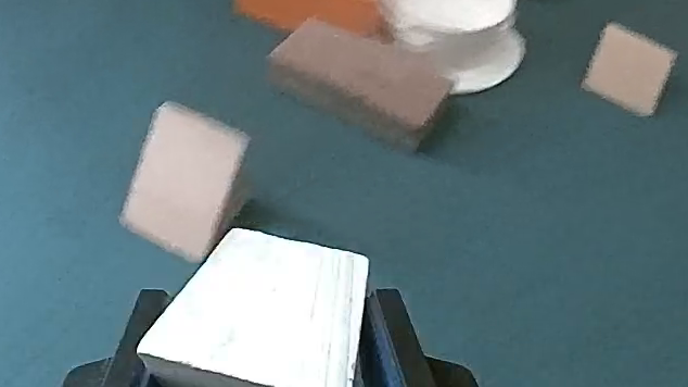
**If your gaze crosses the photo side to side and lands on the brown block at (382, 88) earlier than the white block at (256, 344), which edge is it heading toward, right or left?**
Left

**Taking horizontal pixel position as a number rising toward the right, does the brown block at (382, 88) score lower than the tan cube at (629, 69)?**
Yes

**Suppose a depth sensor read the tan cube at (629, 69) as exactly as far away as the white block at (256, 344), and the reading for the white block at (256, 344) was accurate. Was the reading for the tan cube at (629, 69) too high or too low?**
Too low

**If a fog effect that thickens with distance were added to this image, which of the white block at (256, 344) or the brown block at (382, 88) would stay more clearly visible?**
The white block

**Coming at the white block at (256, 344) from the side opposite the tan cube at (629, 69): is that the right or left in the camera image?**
Left

